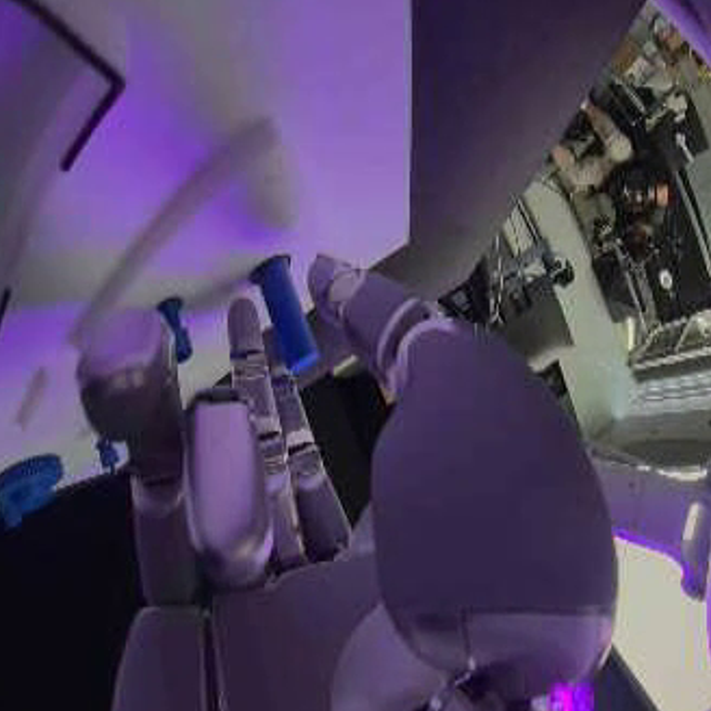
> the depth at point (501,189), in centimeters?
~23.3 centimeters.
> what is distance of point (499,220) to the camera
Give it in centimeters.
~31.1 centimeters.
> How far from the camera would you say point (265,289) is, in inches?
~5.2 inches.
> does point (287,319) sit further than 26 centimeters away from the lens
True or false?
False.
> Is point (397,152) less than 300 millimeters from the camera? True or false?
True.
